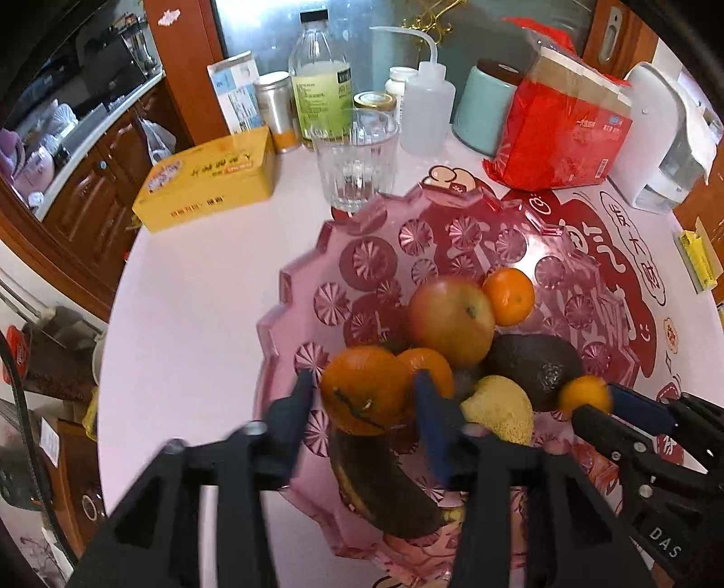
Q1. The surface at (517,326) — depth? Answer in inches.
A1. Its depth is about 8.3 inches.

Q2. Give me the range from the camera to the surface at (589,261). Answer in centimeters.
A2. About 17.3 centimeters from the camera.

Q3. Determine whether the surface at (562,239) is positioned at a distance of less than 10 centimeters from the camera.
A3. No

